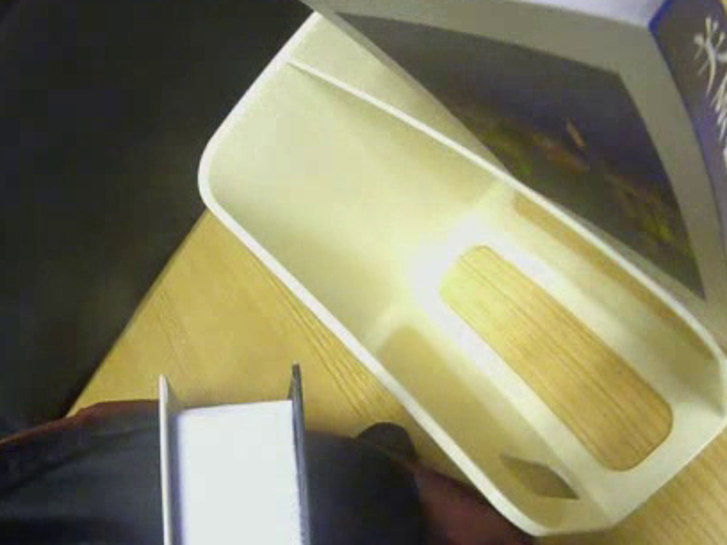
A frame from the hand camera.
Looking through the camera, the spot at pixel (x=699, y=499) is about 9.3 inches away.
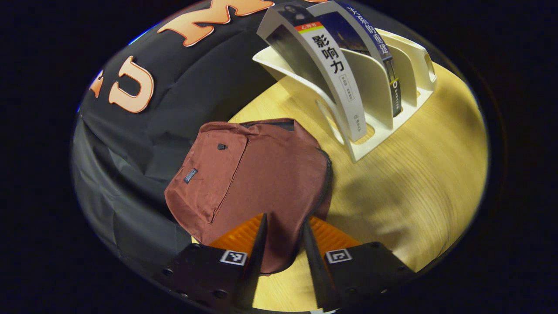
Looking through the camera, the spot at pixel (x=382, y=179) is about 5.6 inches away.
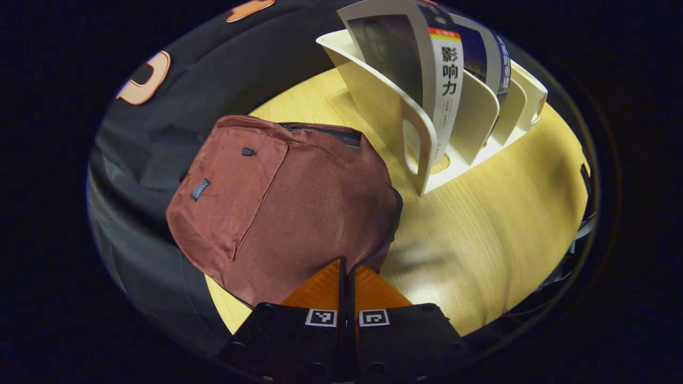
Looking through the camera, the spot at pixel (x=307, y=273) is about 6.0 inches away.
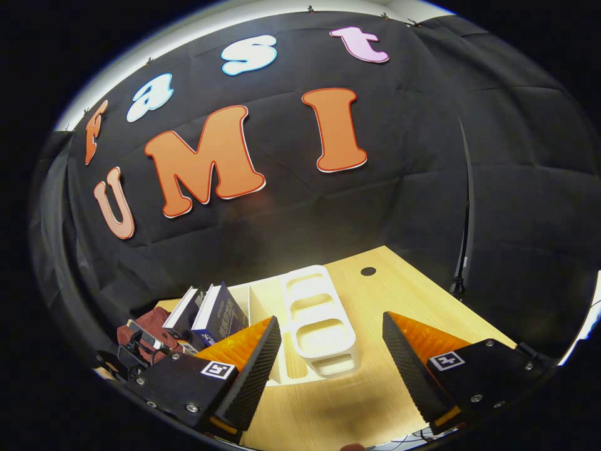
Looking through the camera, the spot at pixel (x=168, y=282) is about 26.3 inches away.
